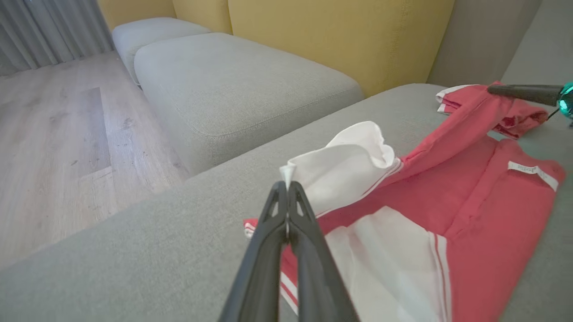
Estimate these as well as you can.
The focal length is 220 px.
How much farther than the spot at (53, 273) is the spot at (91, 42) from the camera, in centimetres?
About 217.2 centimeters further away.
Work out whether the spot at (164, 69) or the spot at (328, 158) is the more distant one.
I'd go with the spot at (164, 69).
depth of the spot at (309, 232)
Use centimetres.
I'd say 7.6 centimeters.
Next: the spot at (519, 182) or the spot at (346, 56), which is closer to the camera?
The spot at (519, 182), I think.
